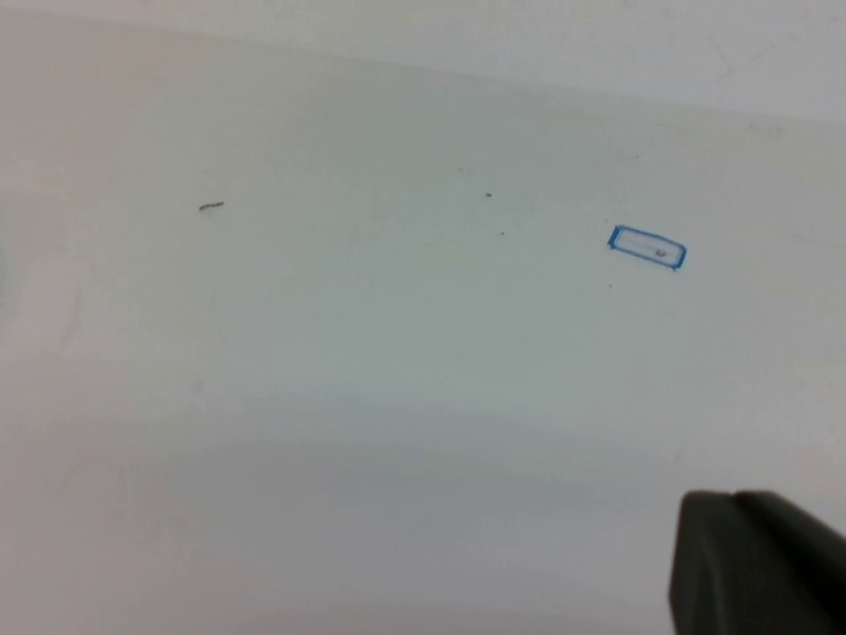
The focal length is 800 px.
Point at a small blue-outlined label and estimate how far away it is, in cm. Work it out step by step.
Location: (647, 248)
Opposite edges: (612, 234), (684, 259)
Span in pixels = √((684 − 612)² + (259 − 234)²) = 76 px
Real span ≈ 3.9 cm
Depth = focal length × real span ÷ span in pixels = 800 × 3.9 ÷ 76 = 41.1 cm
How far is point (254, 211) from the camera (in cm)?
40.2
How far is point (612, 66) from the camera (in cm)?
53.8
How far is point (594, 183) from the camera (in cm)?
46.2
